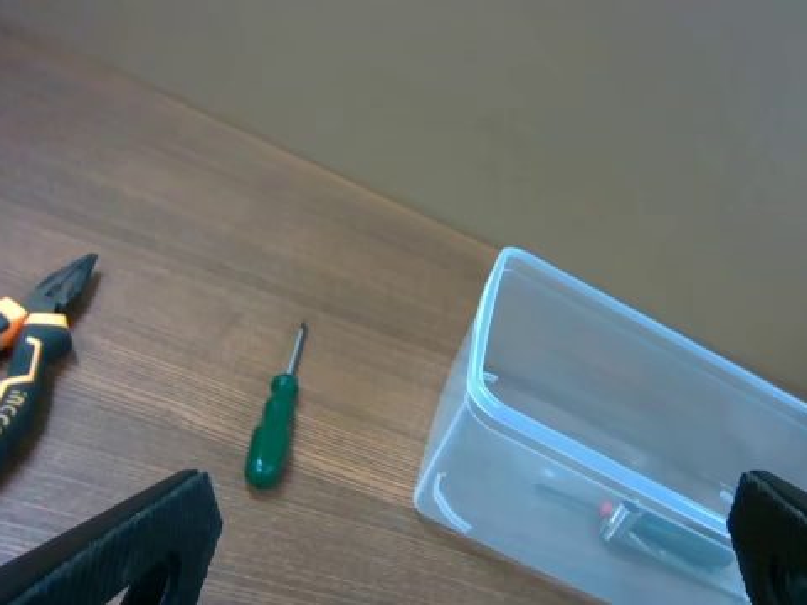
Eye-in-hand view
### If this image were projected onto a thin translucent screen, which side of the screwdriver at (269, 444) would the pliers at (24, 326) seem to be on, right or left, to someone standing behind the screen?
right

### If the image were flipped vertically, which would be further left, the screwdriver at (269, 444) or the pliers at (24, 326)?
the pliers

